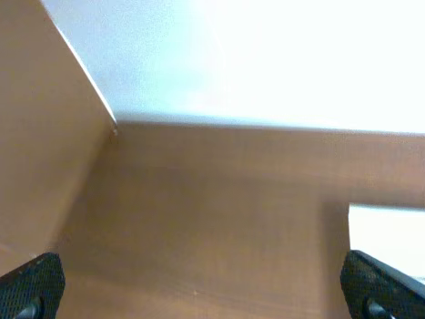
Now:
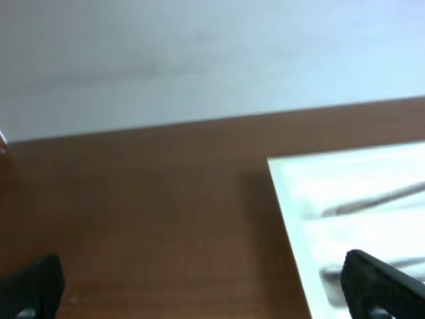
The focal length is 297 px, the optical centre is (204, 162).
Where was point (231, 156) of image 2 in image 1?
[311, 179]
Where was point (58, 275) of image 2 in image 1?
on the gripper
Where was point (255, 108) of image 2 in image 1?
[340, 122]
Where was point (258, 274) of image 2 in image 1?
[319, 302]
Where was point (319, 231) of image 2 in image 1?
hidden
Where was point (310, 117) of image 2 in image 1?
[394, 142]
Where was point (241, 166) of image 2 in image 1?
[319, 193]
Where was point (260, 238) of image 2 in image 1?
[325, 272]
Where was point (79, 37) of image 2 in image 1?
[185, 53]
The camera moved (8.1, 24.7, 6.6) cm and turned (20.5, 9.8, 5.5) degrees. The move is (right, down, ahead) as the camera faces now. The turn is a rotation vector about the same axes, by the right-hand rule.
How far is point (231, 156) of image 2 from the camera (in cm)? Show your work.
Same point in image 1: (311, 179)
Lens distortion: small
Corrected for the turn = (311, 179) rotated by (-20.5, -9.8, -5.5) degrees = (269, 281)
Shift in y = 281 - 156 = 125 px
Pixels from centre = 281 - 162 = 119 px
Depth = (focal length × move down - pixels from centre × move ahead) / shift = (297 × 24.7 - 119 × 6.6) / 125 = (7335.9 - 785.4) / 125 = 6550.5 / 125 = 52.4 cm
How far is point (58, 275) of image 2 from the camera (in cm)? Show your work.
Same point in image 1: it moves with the camera, so can't triangulate
Estimated depth ≈ 9.4 cm
